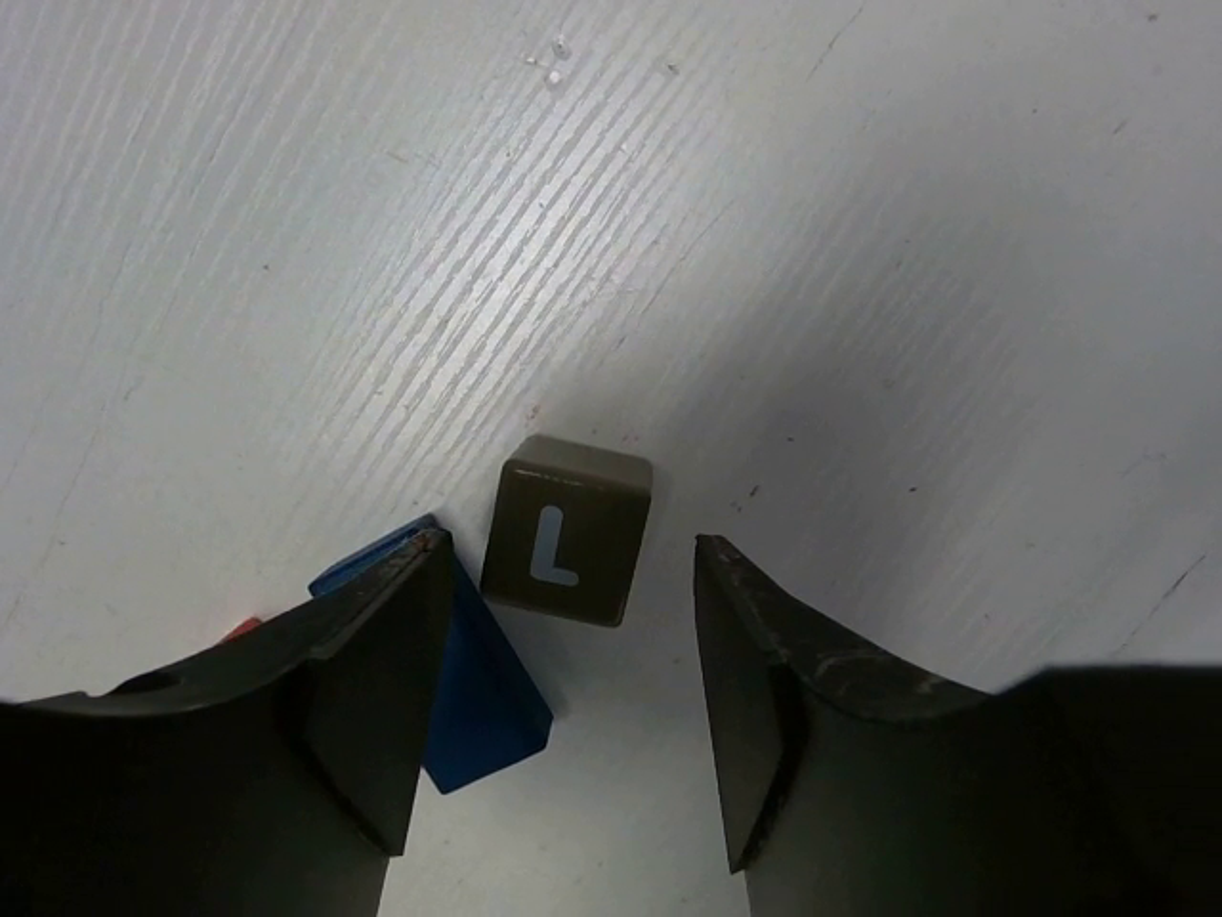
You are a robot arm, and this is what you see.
(1) Please work out how wide the cube at (569, 514) is.
(1) 2.9 centimeters (2) 4.9 centimeters
Solution: 1
(2) How far away does the cube at (569, 514) sit from the point where this was shot?
(1) 14.3 centimeters (2) 8.4 centimeters
Solution: 1
